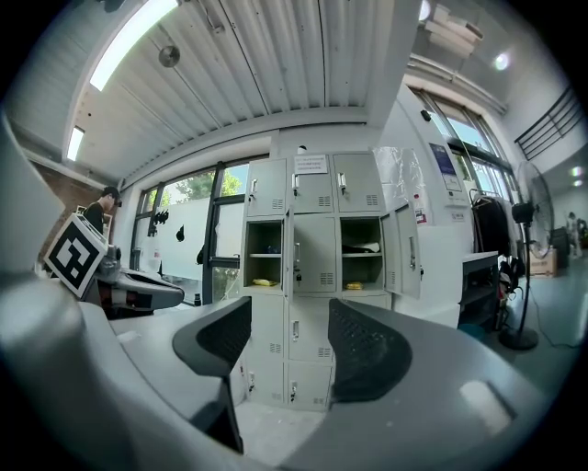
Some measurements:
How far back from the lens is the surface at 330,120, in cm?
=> 136.7 cm
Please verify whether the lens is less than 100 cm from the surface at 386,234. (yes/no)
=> yes
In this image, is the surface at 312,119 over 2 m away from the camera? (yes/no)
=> no
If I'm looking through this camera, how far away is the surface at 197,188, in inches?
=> 78.8 in
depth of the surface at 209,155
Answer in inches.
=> 68.1 in
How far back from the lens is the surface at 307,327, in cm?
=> 69.0 cm
